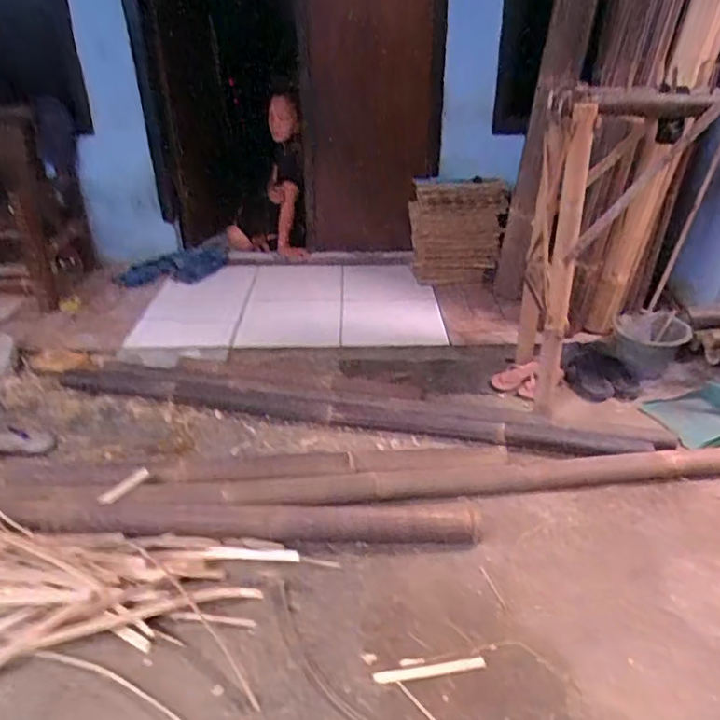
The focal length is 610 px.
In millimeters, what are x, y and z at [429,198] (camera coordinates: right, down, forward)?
(267, -622, 2340)

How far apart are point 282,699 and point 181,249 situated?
1.972m

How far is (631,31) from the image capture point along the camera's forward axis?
5.968 feet

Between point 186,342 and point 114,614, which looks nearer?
point 114,614

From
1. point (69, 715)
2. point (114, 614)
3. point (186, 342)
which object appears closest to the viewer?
point (69, 715)

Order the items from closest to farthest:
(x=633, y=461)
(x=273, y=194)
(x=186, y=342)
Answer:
(x=633, y=461) → (x=186, y=342) → (x=273, y=194)

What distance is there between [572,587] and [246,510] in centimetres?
75.6

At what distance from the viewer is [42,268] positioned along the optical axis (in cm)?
233.5

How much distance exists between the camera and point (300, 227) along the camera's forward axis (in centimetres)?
282.3

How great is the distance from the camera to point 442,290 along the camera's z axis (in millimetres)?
2534

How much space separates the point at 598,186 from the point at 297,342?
1138 mm

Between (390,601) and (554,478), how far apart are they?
57.0 centimetres

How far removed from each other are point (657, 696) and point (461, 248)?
1.735 meters

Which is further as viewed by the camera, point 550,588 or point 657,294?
point 657,294

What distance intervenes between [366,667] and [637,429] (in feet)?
3.536

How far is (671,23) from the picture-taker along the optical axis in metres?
1.815

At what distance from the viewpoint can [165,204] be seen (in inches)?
102.11

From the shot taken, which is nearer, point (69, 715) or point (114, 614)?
point (69, 715)

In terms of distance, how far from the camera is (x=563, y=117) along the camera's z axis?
60.91 inches

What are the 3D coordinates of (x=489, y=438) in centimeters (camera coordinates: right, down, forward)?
(36.9, 22.5, 173.7)

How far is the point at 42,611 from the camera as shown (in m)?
1.223

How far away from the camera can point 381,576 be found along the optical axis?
137.2 cm

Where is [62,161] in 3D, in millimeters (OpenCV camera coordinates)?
(-1126, -751, 2306)
